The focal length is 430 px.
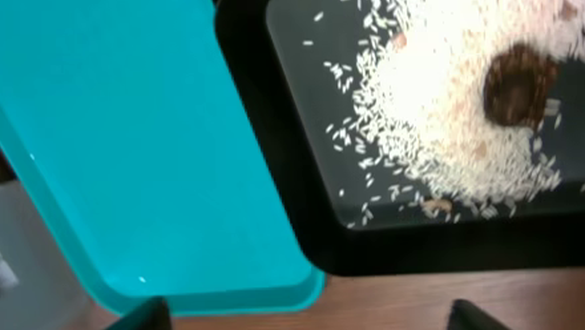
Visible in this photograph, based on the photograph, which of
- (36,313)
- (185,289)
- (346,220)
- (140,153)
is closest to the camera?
(346,220)

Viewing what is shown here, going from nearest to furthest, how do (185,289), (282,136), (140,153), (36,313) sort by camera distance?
(282,136), (140,153), (185,289), (36,313)

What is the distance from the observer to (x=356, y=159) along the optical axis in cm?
28.2

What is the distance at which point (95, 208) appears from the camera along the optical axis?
1.419 ft

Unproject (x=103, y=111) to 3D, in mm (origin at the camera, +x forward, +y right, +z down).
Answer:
(369, -160, -46)

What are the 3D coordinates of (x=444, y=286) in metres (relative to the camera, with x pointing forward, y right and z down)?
(0.297, 0.106, 0.085)

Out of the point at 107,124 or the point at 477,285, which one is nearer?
the point at 477,285

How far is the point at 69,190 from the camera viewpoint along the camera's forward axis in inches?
17.28

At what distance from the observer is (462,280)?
0.947 feet

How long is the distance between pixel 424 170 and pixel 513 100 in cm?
7.1

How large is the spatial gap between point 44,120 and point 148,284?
0.616ft

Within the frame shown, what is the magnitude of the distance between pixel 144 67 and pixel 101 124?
8.1cm

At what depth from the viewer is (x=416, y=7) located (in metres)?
0.227

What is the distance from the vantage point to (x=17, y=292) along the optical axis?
0.453 metres

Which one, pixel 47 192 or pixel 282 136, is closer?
pixel 282 136

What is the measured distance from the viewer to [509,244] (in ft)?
0.798

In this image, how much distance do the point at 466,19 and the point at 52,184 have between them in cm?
41.7

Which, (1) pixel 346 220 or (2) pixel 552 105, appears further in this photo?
(1) pixel 346 220

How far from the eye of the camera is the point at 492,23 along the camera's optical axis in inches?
8.40

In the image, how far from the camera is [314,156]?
29.6cm

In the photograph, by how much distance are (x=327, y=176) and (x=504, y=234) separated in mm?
117

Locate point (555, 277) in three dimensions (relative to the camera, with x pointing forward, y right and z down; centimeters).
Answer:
(26.0, 16.3, 7.0)

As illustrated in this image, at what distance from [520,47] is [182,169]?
258 millimetres
